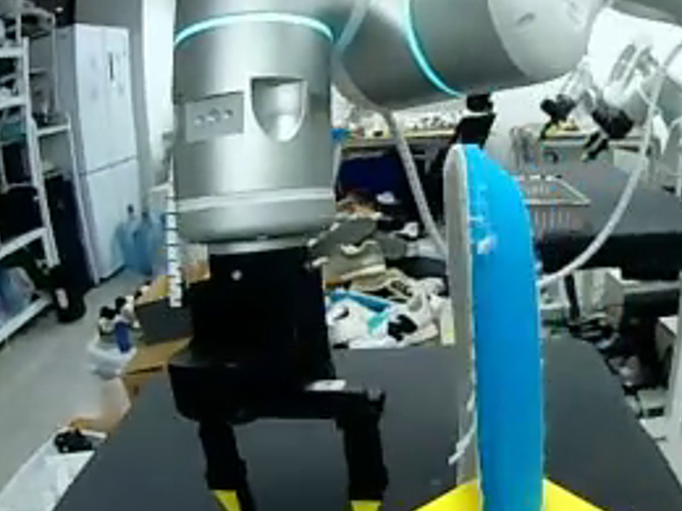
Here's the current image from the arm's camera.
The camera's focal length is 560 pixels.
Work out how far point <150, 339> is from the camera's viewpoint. 1.553 metres
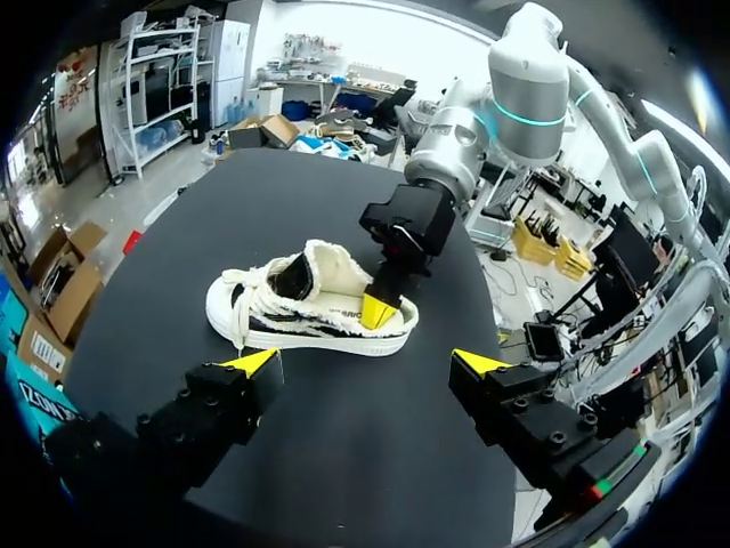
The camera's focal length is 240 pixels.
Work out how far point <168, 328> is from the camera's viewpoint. 0.237 metres
